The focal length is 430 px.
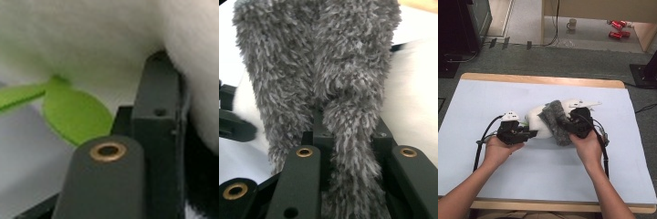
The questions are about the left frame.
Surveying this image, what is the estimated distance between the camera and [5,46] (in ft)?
0.41

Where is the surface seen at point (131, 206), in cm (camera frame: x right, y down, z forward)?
(0.3, 1.3, 6.0)

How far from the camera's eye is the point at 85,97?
0.12 meters

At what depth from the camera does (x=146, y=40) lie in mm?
96

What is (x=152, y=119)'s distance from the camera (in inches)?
2.94

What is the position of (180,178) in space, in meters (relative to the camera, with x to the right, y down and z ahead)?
(0.013, 0.013, 0.079)

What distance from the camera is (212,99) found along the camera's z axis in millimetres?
88

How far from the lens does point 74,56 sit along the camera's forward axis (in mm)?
114

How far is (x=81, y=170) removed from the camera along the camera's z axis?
0.225 feet

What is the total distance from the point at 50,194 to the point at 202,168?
0.253 ft

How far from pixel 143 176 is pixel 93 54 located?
0.05 metres

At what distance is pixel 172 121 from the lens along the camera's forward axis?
74 millimetres

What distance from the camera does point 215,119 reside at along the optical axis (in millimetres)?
89

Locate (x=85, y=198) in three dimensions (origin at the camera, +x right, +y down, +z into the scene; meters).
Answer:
(-0.003, 0.012, 0.063)
